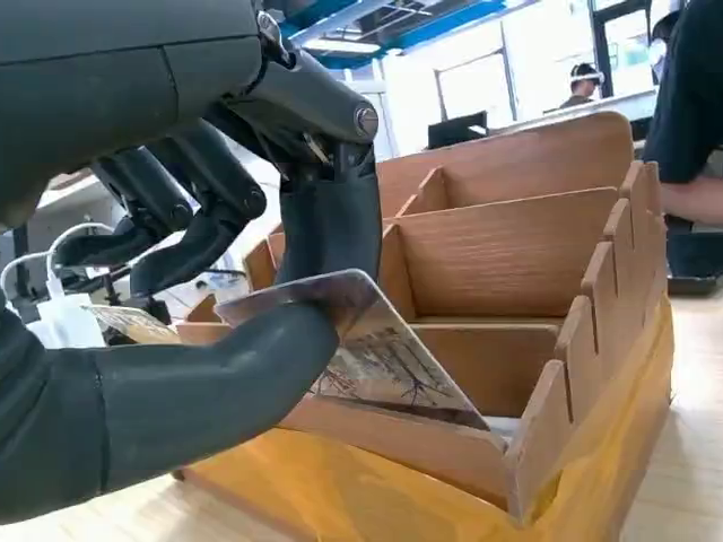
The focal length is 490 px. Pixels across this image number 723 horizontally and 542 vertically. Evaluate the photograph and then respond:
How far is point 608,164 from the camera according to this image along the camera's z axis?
21.5 cm

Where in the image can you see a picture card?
(372, 353)

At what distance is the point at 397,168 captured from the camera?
0.28 metres

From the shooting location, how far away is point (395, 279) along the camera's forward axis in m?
0.25

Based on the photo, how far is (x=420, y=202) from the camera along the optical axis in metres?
0.25

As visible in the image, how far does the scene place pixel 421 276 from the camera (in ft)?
0.82
